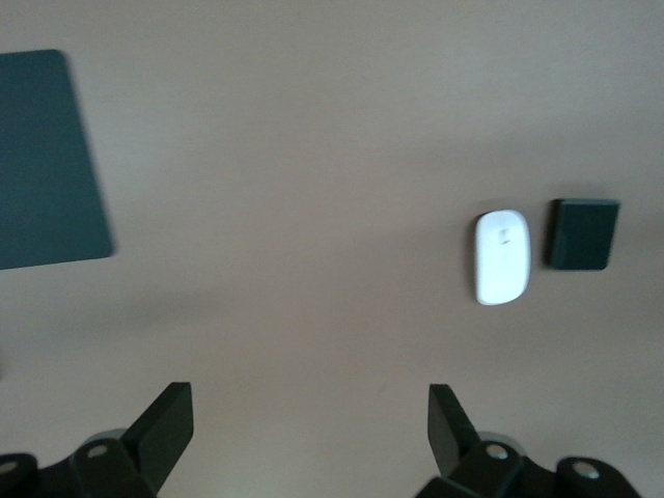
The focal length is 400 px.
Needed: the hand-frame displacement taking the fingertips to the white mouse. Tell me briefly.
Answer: 19.6 centimetres right, 6.0 centimetres up and 29.2 centimetres forward, gripper frame.
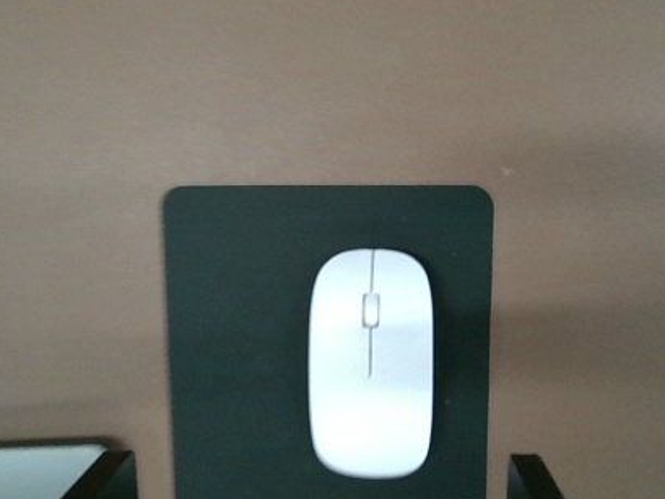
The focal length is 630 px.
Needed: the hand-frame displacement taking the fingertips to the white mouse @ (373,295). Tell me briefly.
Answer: 1.5 centimetres right, 3.1 centimetres up and 12.4 centimetres forward, gripper frame.
